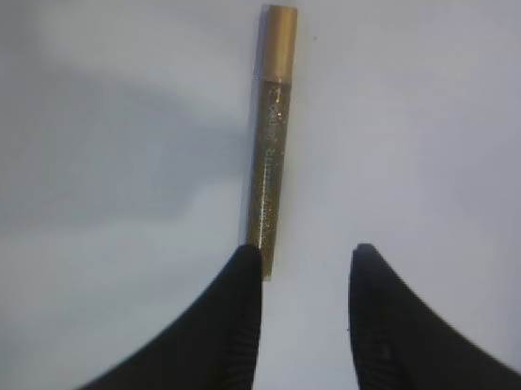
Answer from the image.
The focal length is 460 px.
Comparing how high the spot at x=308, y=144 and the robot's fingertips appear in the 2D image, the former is higher.
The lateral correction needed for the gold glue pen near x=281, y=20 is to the left.
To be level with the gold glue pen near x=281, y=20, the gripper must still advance 4.2 inches.
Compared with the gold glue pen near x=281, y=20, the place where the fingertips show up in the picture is lower.
